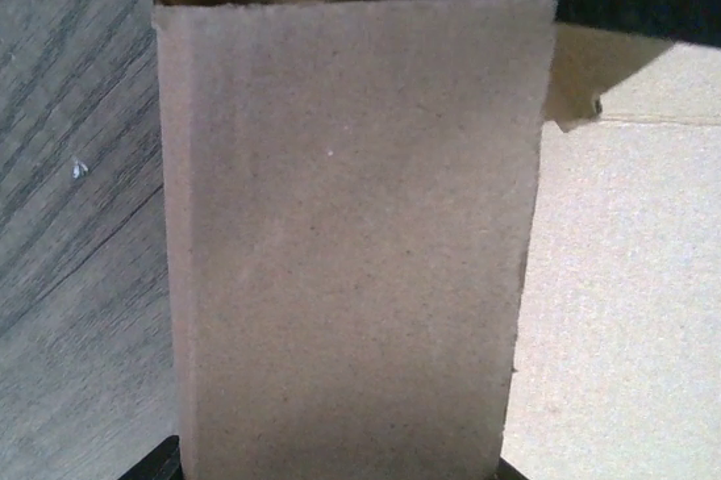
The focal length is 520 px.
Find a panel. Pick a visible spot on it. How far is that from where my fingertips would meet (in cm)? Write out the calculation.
Where the fingertips would meet: at (319, 460), depth ≈ 9.5 cm
Panel: at (344, 282), depth ≈ 6.2 cm
Ahead = object depth - fingertip depth = 6.2 - 9.5 = -3.3 cm
Right of the fingertips ≈ 0.3 cm
Down from the fingertips ≈ -3.4 cm
Distance = √(ahead² + right² + down²) = √((-3.3)² + 0.3² + (-3.4)²) = 4.7 cm
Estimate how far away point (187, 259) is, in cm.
6.4
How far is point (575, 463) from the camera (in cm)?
17.3
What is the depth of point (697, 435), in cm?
16.7
